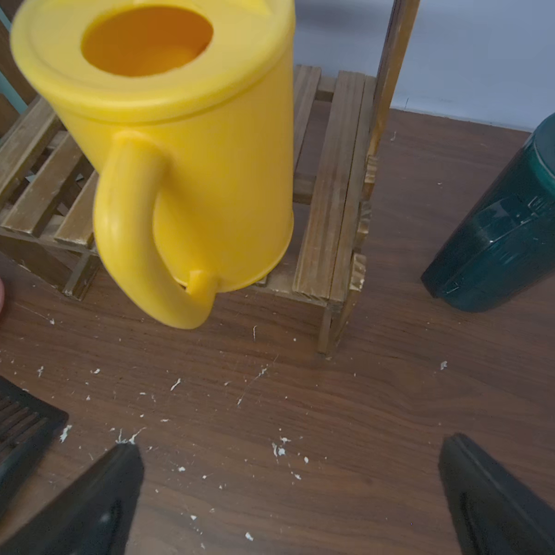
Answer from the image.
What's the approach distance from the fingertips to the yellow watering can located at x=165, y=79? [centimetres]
Around 4.3 centimetres
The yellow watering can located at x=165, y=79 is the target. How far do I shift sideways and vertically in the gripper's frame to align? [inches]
Left 1.4 inches, up 3.8 inches
